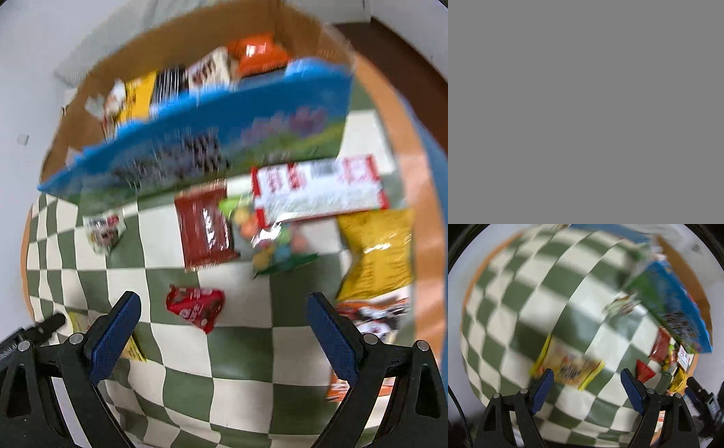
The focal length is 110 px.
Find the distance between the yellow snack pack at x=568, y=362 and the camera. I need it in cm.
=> 18.9
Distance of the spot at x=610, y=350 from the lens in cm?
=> 19.8
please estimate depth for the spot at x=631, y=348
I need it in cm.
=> 20.3
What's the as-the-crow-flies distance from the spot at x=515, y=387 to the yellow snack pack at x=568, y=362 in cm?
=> 14.1
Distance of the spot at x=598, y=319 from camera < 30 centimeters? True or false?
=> true
